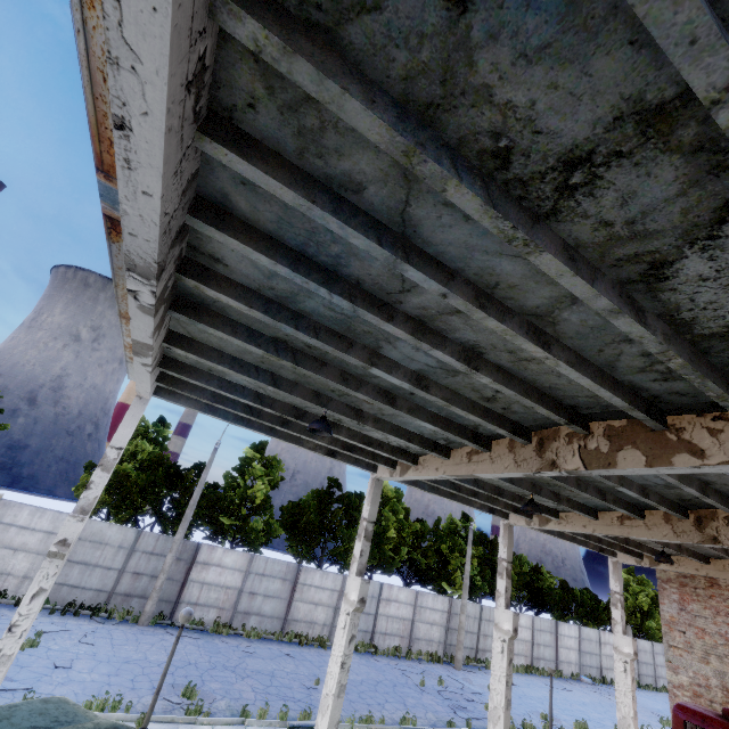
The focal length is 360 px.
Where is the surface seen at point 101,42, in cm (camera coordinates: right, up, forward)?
(-159, 195, 221)

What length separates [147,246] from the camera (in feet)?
10.7

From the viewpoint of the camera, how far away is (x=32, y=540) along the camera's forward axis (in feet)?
54.7

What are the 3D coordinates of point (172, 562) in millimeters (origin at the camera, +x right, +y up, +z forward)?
(-9585, -9870, 18203)

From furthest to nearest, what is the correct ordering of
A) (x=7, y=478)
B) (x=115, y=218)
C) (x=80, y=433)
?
(x=80, y=433) > (x=7, y=478) > (x=115, y=218)

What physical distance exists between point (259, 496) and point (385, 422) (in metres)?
19.0

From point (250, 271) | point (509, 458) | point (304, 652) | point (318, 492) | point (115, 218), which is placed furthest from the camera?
point (318, 492)

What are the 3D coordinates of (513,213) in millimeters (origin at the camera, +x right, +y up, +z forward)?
(1132, 1149, 2775)

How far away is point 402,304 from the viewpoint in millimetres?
4664

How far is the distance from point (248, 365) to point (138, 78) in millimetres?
5406

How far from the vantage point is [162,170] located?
2457 millimetres

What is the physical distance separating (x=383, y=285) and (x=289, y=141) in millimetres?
1872

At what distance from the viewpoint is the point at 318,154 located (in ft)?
9.77

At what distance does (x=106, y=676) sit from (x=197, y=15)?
17411 millimetres

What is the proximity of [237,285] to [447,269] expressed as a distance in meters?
2.84

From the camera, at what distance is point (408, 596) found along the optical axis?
2503cm

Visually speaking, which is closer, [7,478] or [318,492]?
[318,492]

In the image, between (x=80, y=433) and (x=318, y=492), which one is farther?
(x=80, y=433)

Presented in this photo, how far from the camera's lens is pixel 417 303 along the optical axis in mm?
4551

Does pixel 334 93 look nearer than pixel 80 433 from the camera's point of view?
Yes

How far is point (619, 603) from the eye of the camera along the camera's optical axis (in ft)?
51.1

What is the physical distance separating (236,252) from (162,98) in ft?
8.22

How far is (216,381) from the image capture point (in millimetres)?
7863
